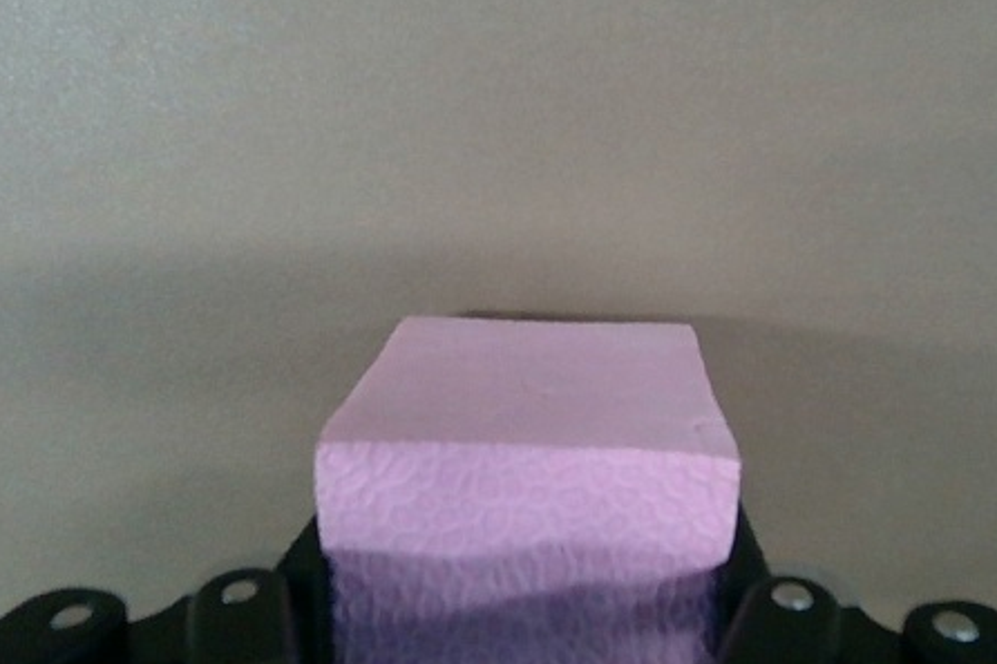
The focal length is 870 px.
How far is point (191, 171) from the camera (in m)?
0.186
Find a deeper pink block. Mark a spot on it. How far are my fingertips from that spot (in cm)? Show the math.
Where the fingertips would meet: pixel (538, 538), depth ≈ 16.4 cm
Deeper pink block: pixel (528, 479), depth ≈ 11.6 cm
Ahead = object depth - fingertip depth = 11.6 - 16.4 = -4.8 cm
Right of the fingertips ≈ 0.2 cm
Down from the fingertips ≈ -2.6 cm
Distance = sqrt(ahead^2 + right^2 + down^2) = sqrt((-4.8)^2 + 0.2^2 + (-2.6)^2) = 5.5 cm
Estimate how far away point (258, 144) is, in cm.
18.5
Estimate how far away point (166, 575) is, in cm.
20.1
